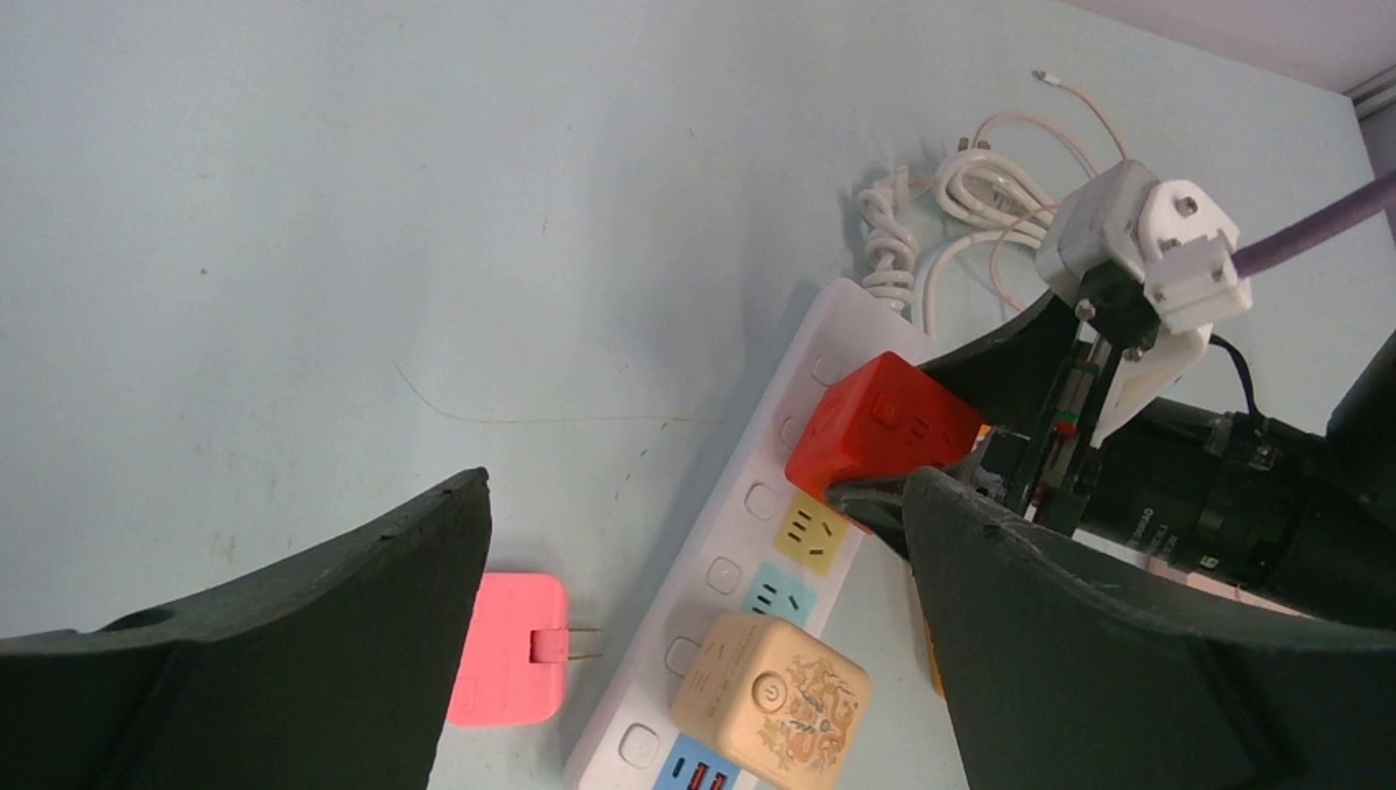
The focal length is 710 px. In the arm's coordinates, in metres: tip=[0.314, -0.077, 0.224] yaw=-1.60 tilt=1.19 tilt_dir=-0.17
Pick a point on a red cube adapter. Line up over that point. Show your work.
Red cube adapter: pixel (889, 427)
Spot straight below the gripper: (556, 559)
Offset right in the picture ≈ 0.132 m
Offset up in the picture ≈ 0.054 m
Picture right, in the arm's axes = (cos(yaw), sin(yaw)) = (cos(-1.60), sin(-1.60)) = (-0.029, -1.000)
Picture up, in the arm's axes = (-sin(yaw), cos(yaw)) = (1.000, -0.029)
Move = offset right · picture right + offset up · picture up = 0.132 · (-0.029, -1.000) + 0.054 · (1.000, -0.029) = (0.050, -0.134) m
Goal = tip + move = (0.314, -0.077) + (0.050, -0.134) = (0.364, -0.211) m
Length of the move = √(0.050² + (-0.134)²) = 0.143 m
Lined up before the move (within 0.02 m)? 0.143 ≥ 0.02, so no
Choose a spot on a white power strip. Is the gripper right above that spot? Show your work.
White power strip: pixel (758, 568)
Spot straight below the gripper: (556, 559)
Offset right in the picture ≈ 0.094 m
Offset up in the picture ≈ -0.004 m
Picture right, in the arm's axes = (cos(yaw), sin(yaw)) = (cos(-1.60), sin(-1.60)) = (-0.029, -1.000)
Picture up, in the arm's axes = (-sin(yaw), cos(yaw)) = (1.000, -0.029)
Move = offset right · picture right + offset up · picture up = 0.094 · (-0.029, -1.000) + (-0.004) · (1.000, -0.029) = (-0.007, -0.094) m
Goal = tip + move = (0.314, -0.077) + (-0.007, -0.094) = (0.307, -0.171) m
Length of the move = √((-0.007)² + (-0.094)²) = 0.094 m
Lined up (within 0.02 m)? 0.094 ≥ 0.02, so no
